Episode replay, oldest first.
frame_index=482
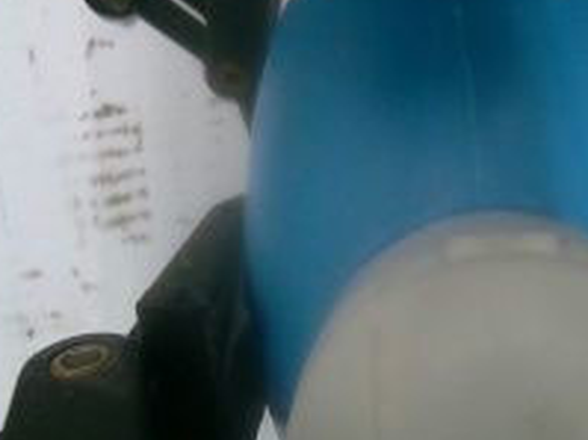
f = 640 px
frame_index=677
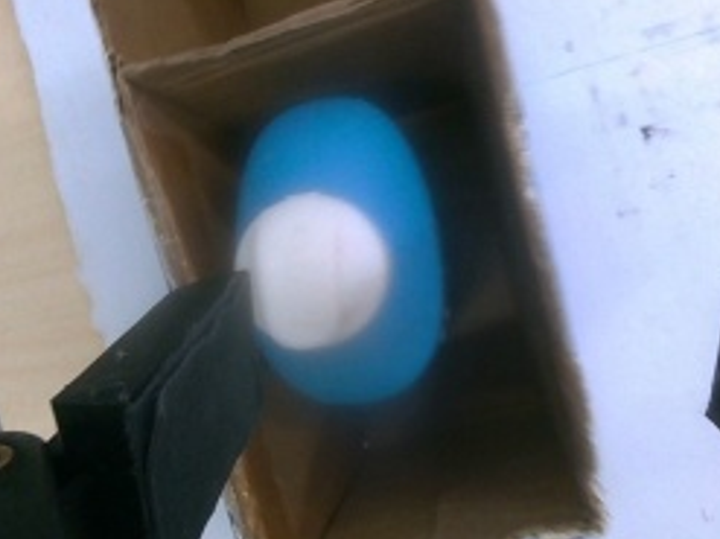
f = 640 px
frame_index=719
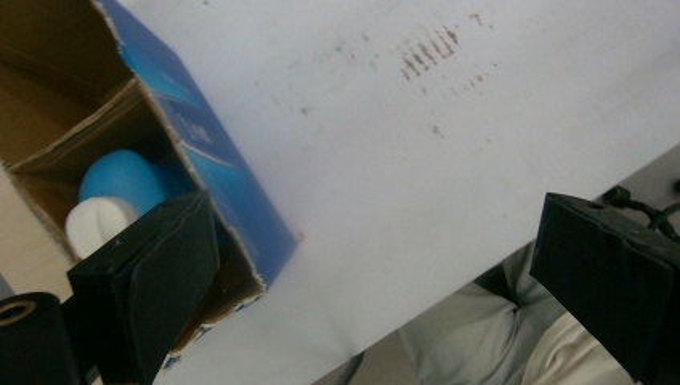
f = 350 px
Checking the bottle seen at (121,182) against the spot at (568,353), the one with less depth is the bottle seen at (121,182).
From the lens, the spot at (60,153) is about 8.8 inches away.
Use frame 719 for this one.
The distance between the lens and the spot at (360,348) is 15.2 inches.
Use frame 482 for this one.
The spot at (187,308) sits 2.8 inches from the camera.
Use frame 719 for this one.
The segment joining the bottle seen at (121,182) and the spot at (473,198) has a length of 13.0 inches.
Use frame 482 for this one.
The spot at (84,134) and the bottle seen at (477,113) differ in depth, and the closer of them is the bottle seen at (477,113).
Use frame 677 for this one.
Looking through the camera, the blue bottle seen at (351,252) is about 5.2 inches away.
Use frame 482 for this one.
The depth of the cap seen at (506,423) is 1.9 inches.
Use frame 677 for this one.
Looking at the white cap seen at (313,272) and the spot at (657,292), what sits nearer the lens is the white cap seen at (313,272).
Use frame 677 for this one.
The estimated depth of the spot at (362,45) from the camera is 7.6 inches.
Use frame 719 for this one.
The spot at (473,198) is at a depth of 15.1 inches.
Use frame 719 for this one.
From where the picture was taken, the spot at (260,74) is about 14.7 inches away.
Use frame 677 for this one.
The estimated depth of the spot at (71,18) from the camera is 14.1 inches.
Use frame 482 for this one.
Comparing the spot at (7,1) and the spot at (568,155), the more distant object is the spot at (7,1).
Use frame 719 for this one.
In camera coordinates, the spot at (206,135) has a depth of 11.2 inches.
